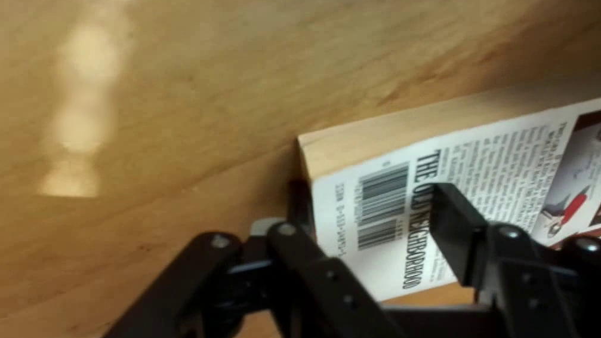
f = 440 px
Depth comparison between the surface at [96, 335] and the surface at [455, 324]: which is farther? Farther: the surface at [96, 335]
Guess how far the surface at [425, 337] is from the lens. 89 mm from the camera.
For this image, determine the depth of the surface at [475, 94]. Depth: 164 mm.
The surface at [96, 335] is how far from the surface at [425, 337]? Straight line: 180 mm.
Checking: how far is the surface at [71, 334] from my camera right now? Looks like 205 mm.
depth of the surface at [137, 18] About 115 mm.
what depth is the surface at [224, 269] at About 108 mm from the camera.
